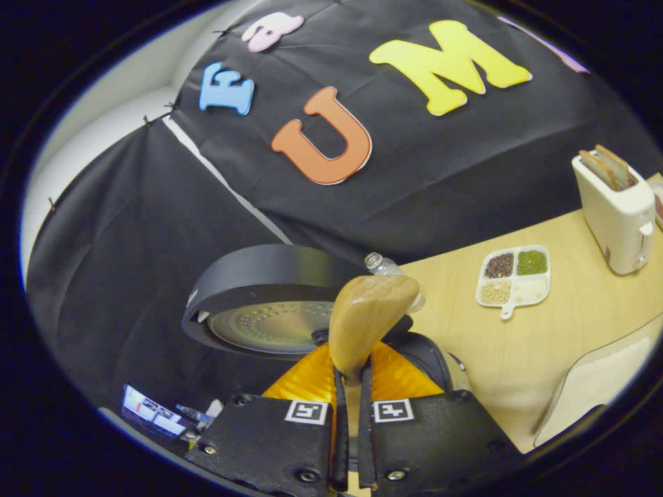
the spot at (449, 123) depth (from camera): 41.1 centimeters
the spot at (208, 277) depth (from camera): 14.4 centimeters
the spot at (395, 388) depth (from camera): 7.8 centimeters
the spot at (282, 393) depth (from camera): 7.7 centimeters
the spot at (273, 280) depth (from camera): 12.4 centimeters
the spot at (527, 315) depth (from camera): 26.4 centimeters
